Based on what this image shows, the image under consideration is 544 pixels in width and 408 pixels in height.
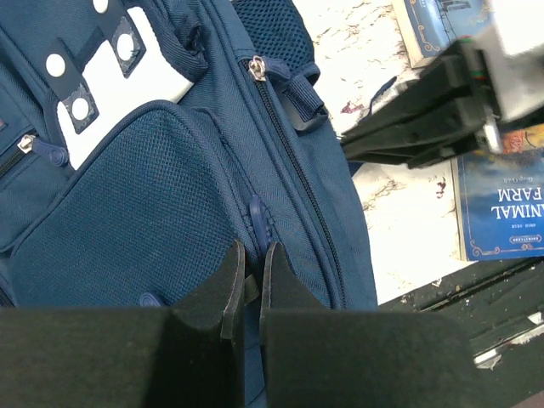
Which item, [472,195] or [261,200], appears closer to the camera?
[261,200]

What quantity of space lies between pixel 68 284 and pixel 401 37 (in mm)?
406

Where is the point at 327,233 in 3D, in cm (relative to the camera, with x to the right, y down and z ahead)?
(2.7, 1.3, 17.1)

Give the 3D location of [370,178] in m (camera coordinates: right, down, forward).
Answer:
(0.103, -0.032, 0.361)

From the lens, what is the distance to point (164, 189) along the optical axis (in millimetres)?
164

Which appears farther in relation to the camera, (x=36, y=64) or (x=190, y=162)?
(x=36, y=64)

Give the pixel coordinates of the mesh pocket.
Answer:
[145,213]

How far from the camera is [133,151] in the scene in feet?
0.552

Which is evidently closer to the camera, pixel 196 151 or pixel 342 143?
pixel 196 151

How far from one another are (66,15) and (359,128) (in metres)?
0.223

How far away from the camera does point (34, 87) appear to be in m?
0.234

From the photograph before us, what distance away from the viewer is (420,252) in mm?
360

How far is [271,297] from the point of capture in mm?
86

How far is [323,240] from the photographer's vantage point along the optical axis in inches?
6.64

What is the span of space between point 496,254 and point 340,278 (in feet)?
0.917

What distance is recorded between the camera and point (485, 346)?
357 mm

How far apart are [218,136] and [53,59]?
145mm

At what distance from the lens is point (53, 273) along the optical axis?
0.688ft
